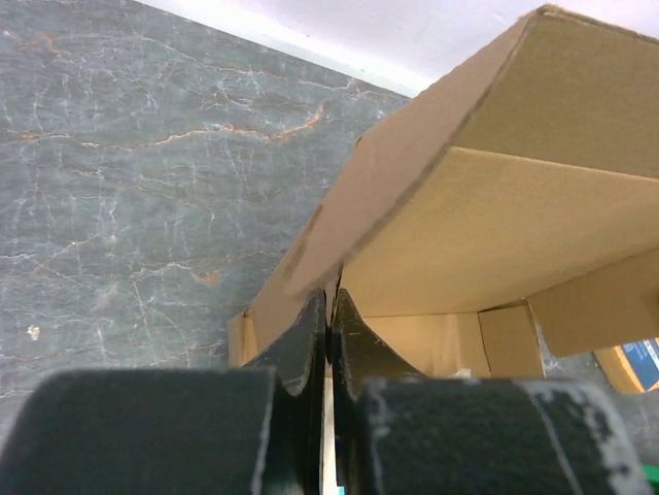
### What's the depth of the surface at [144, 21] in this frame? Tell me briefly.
Approximately 39.4 centimetres.

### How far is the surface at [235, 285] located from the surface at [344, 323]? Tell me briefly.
I'd say 25.1 centimetres.

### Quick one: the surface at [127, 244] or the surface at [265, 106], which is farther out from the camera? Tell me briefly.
The surface at [265, 106] is further.

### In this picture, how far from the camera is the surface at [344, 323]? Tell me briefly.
11.0 centimetres, roughly.

